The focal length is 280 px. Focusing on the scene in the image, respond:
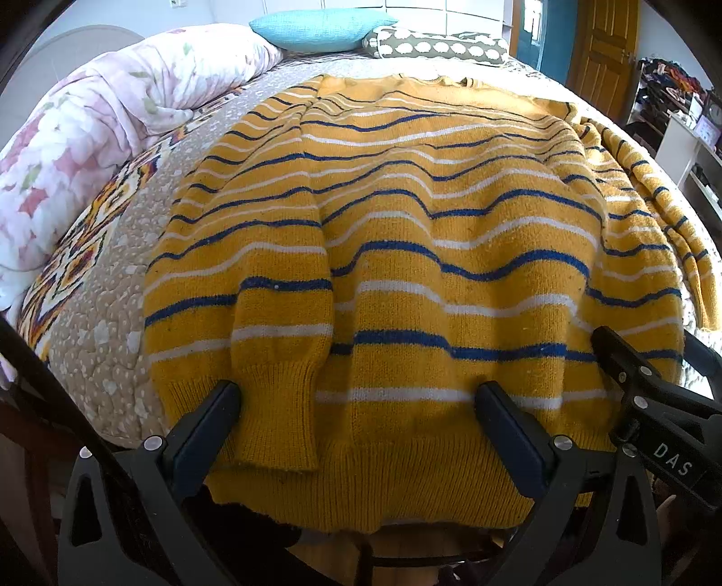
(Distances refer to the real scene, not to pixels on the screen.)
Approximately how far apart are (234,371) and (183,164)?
0.944 feet

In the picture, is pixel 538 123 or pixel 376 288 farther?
pixel 538 123

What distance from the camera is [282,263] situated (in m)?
0.120

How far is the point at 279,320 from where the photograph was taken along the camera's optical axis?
106mm

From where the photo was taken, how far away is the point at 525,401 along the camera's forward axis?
0.085 metres

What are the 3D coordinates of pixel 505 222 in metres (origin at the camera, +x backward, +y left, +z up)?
(-0.118, -0.071, 0.039)

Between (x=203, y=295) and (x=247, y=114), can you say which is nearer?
(x=203, y=295)

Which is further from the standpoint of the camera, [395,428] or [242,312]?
[242,312]

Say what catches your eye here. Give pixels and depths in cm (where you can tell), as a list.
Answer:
- rolled floral duvet (90, 157)
- patterned bolster (437, 45)
- teal pillow (320, 27)
- yellow sweater (429, 270): 11.4 cm

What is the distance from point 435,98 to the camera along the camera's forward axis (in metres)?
0.271

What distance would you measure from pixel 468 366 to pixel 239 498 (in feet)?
0.361

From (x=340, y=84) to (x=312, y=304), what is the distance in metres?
0.384

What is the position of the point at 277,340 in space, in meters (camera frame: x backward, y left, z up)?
(-0.103, 0.031, -0.015)

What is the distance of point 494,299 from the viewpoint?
0.363 feet

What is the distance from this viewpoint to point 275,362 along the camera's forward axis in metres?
0.099

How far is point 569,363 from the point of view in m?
0.097

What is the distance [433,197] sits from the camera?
154 mm

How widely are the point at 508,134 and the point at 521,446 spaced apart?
0.927 ft
